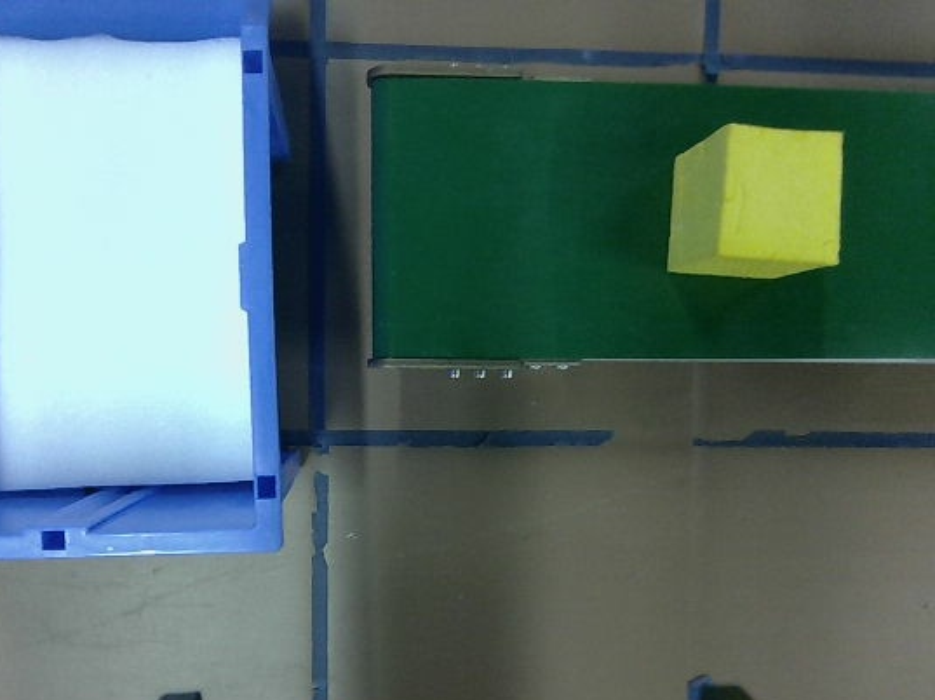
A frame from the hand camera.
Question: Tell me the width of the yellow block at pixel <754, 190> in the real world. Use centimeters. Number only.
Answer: 8.0

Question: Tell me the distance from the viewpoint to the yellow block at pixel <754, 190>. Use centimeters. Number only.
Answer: 37.5

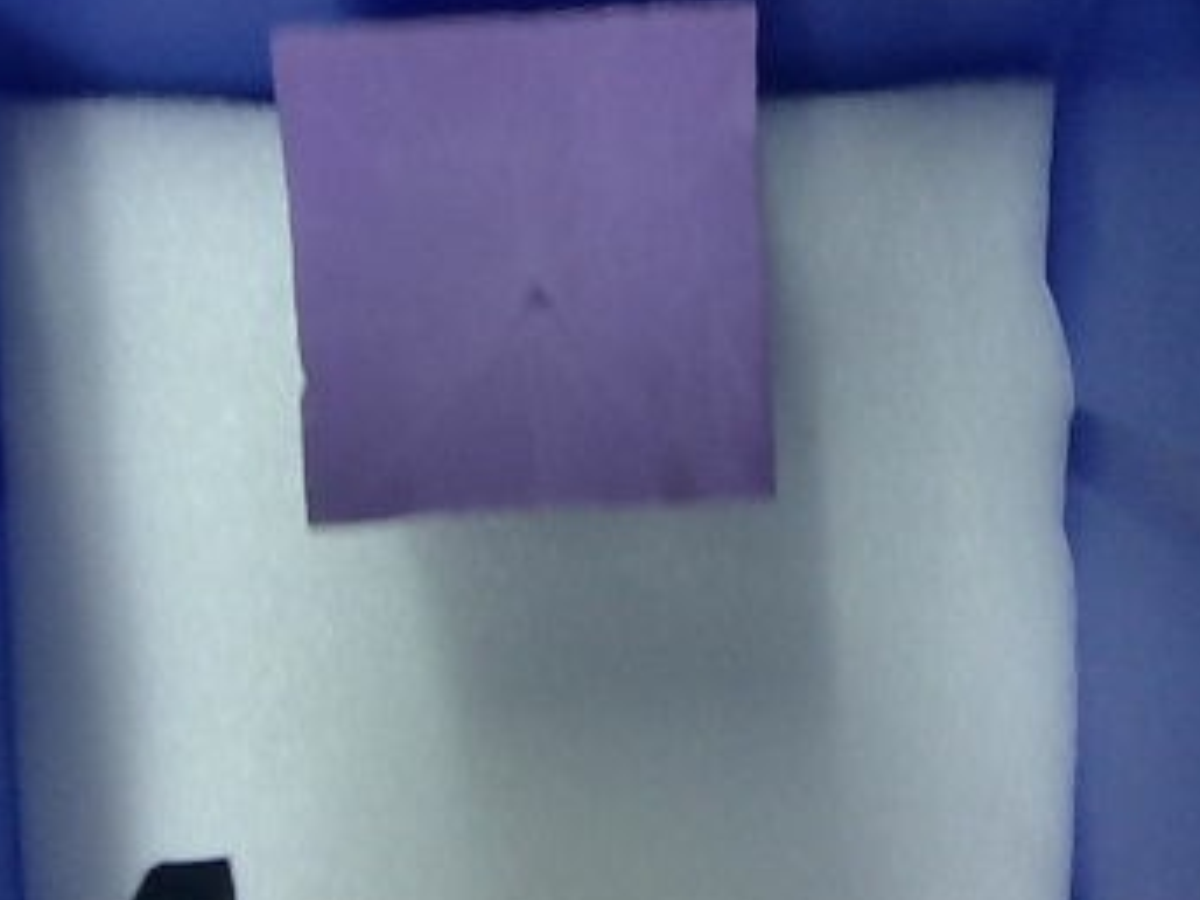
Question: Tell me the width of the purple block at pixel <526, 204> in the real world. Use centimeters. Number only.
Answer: 5.9

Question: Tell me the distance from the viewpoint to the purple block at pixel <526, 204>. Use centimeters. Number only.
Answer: 20.2

